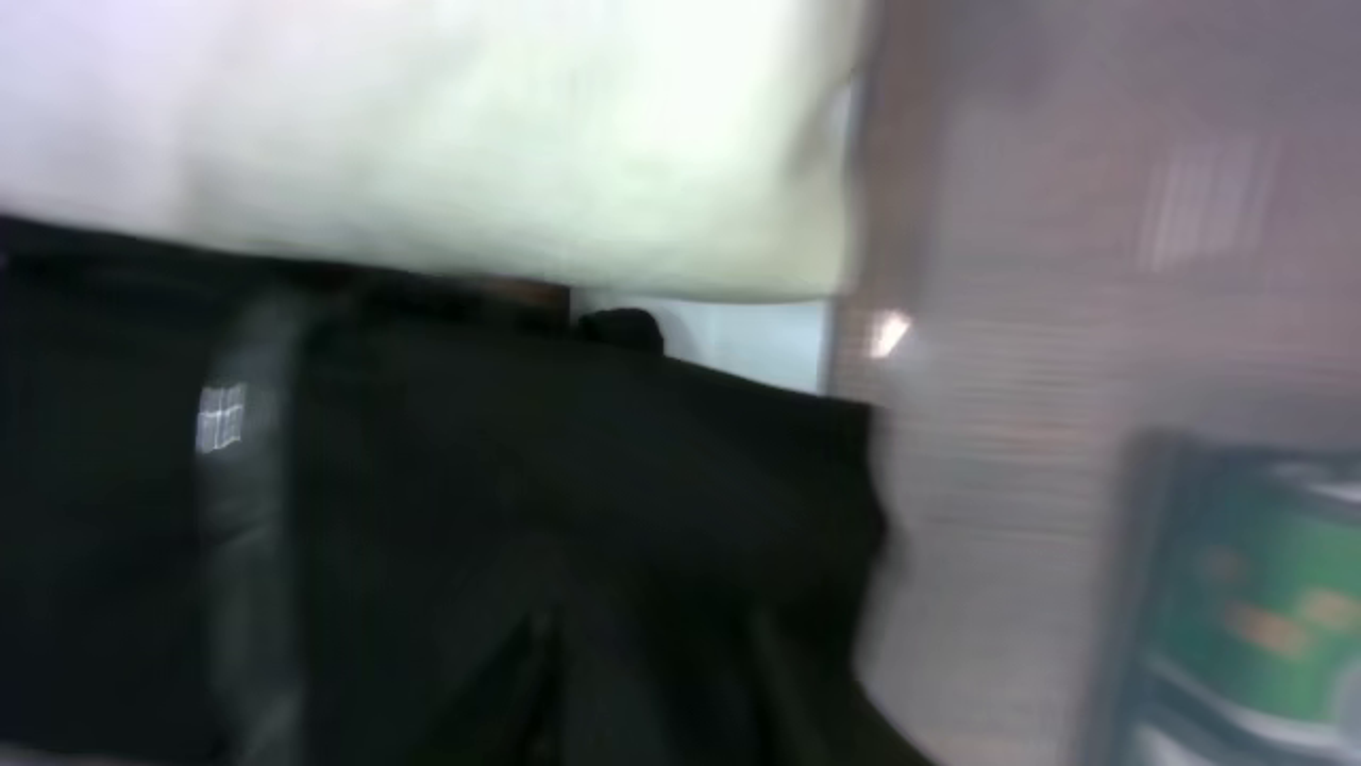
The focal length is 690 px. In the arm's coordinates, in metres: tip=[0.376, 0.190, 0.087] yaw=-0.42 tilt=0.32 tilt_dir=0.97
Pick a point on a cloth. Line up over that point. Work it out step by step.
Cloth: at (587, 520)
Where the gripper would land: (664, 559)
Error right in the picture ~ -0.014 m
Error up in the picture ~ 0.007 m
Picture right, in the arm's axes = (cos(yaw), sin(yaw)) = (cos(-0.42), sin(-0.42)) = (0.913, -0.408)
Picture up, in the arm's axes = (-sin(yaw), cos(yaw)) = (0.408, 0.913)
Move = error right * picture right + error up * picture up = -0.014 * (0.913, -0.408) + 0.007 * (0.408, 0.913) = (-0.010, 0.012) m
New position = tip + move = (0.376, 0.190) + (-0.010, 0.012) = (0.366, 0.202) m
Distance to move = sqrt((-0.010)**2 + 0.012**2) = 0.016 m
Lined up before the move (within 0.02 m)? 0.016 < 0.02, so yes
